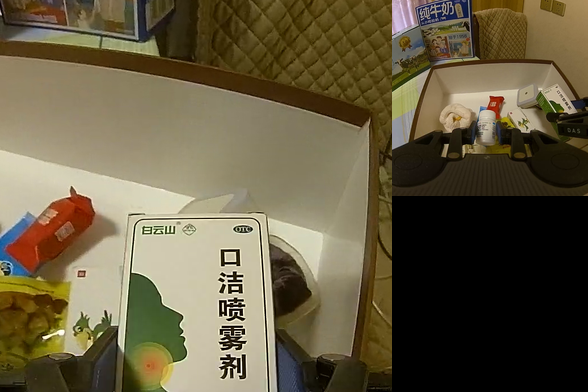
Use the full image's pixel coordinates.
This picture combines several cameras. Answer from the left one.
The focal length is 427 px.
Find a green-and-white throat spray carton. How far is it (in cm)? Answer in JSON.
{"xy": [197, 331], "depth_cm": 13.1}
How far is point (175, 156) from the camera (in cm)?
29.4
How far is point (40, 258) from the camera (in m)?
0.269
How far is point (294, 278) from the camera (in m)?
0.244
